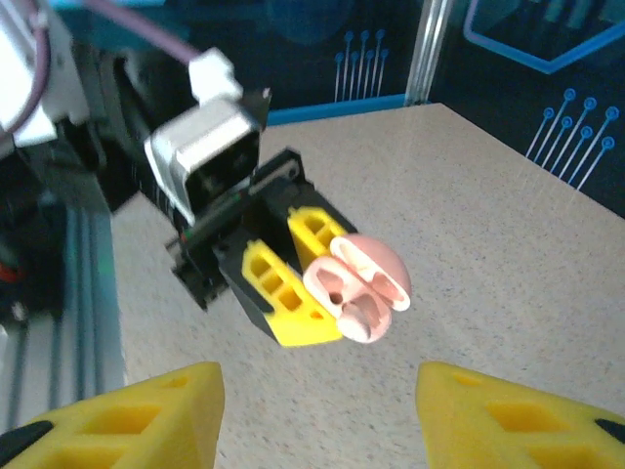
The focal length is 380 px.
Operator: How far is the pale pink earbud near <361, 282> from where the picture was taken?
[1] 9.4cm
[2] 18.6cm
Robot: [2] 18.6cm
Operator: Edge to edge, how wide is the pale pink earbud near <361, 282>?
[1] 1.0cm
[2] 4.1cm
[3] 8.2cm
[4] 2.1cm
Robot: [2] 4.1cm
